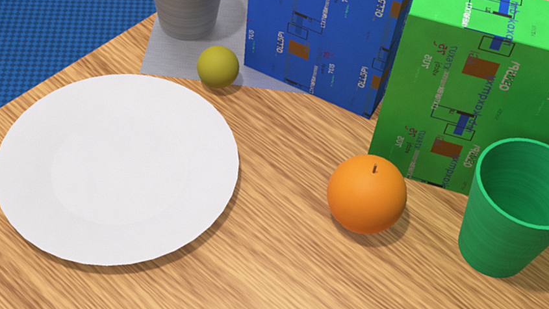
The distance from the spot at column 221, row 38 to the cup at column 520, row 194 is 352 mm.
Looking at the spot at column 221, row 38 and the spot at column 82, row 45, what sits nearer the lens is the spot at column 221, row 38.
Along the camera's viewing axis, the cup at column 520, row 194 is 641 mm out.
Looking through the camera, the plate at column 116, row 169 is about 669 mm away.
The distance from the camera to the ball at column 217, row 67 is 715 mm.
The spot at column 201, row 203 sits 644 mm from the camera.
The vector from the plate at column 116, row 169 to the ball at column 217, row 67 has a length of 141 mm.
